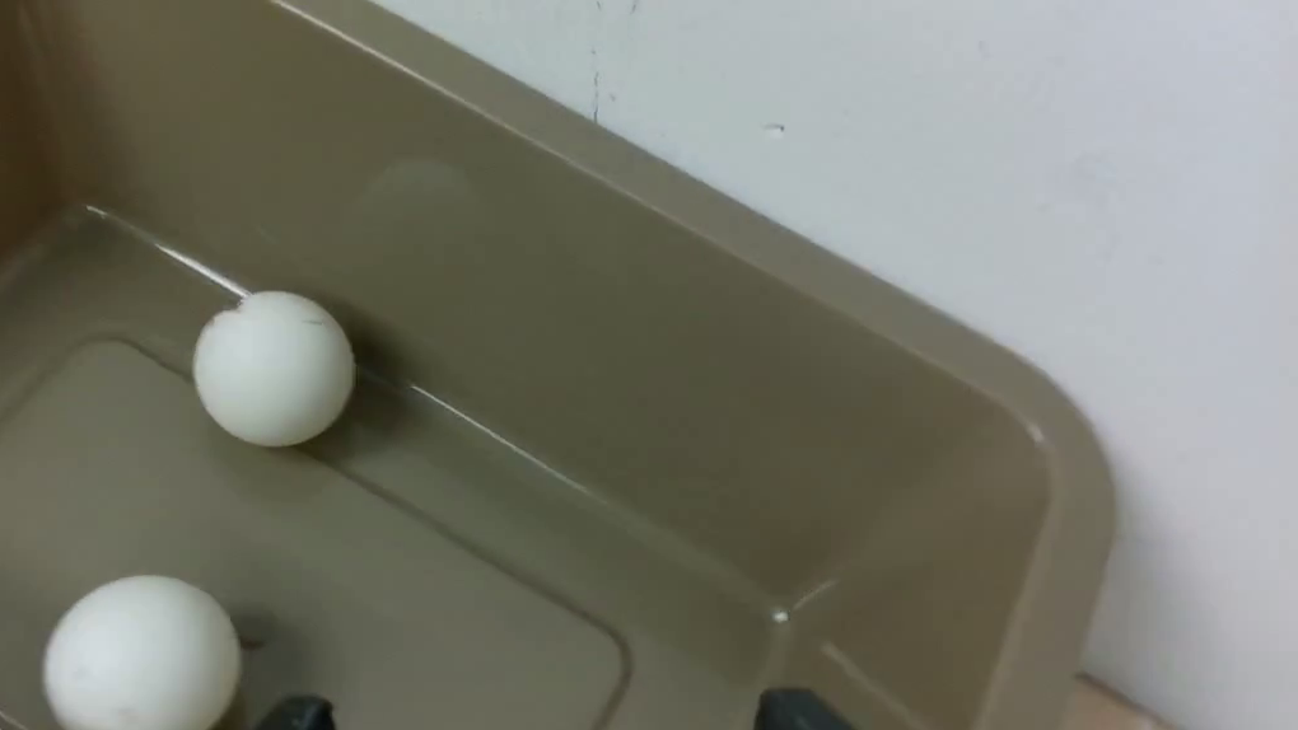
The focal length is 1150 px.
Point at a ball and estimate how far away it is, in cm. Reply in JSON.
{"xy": [143, 656], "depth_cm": 24.0}
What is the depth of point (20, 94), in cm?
30.4
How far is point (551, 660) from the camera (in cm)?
29.8
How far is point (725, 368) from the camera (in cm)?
27.8
